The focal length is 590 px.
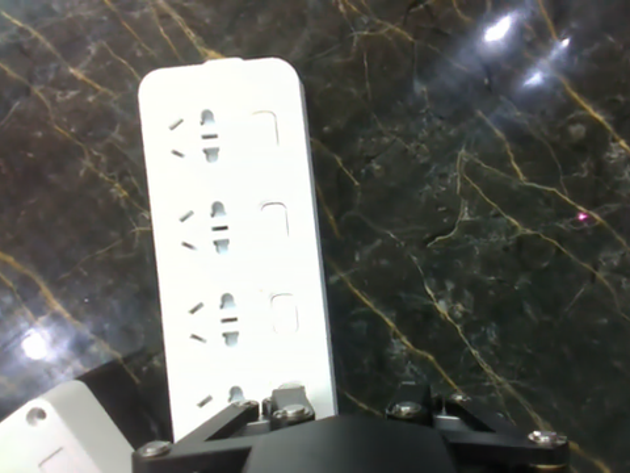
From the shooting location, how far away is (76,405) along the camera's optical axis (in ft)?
0.790

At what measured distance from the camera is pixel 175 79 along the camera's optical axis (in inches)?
10.62

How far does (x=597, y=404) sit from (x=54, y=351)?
10.53 inches

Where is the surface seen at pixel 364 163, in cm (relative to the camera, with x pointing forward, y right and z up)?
(29.1, 2.4, 3.6)

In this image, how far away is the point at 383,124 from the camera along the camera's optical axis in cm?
29.1

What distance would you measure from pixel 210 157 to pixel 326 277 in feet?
0.262

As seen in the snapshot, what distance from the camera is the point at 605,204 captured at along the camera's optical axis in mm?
282

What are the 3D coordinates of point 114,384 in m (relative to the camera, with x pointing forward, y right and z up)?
(0.301, -0.097, -0.072)

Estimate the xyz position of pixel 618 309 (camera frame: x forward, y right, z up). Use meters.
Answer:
(0.282, 0.149, -0.036)

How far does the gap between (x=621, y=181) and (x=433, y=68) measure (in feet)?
0.354

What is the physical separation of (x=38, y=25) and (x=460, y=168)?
0.219 metres

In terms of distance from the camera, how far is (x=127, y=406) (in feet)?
0.986

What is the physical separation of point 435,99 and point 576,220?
9.2 centimetres

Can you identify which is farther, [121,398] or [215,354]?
[121,398]

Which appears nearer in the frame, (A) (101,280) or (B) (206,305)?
(B) (206,305)

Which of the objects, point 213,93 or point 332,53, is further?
point 332,53

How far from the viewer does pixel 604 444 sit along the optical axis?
28.3 centimetres

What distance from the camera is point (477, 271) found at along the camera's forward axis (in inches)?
11.31

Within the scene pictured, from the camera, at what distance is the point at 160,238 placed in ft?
0.889

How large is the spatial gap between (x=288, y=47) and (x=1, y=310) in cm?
19.0

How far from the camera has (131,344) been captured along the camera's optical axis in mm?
300
